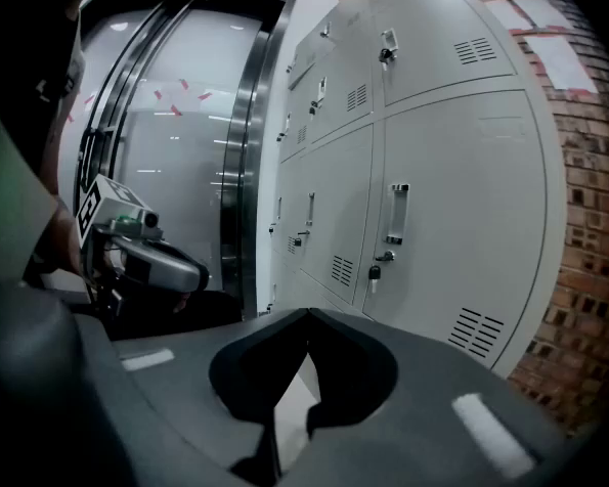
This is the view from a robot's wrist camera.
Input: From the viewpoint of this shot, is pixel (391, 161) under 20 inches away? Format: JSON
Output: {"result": true}
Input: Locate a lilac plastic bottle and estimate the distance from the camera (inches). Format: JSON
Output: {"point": null, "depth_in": null}
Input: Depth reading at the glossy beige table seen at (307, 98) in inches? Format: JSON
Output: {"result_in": null}
